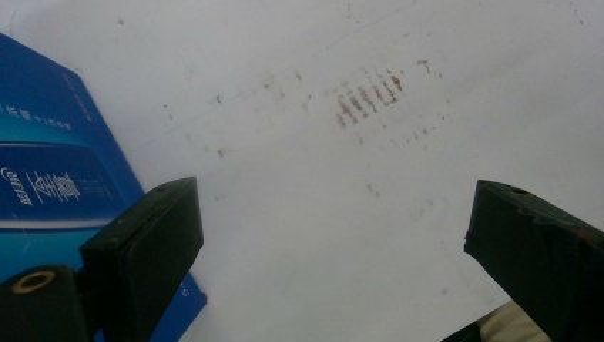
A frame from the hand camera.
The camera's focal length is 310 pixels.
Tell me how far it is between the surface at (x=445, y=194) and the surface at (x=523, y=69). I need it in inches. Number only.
5.9
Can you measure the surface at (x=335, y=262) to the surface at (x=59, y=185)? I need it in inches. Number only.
8.8
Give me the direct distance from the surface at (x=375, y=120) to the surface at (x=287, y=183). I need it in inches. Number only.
4.1
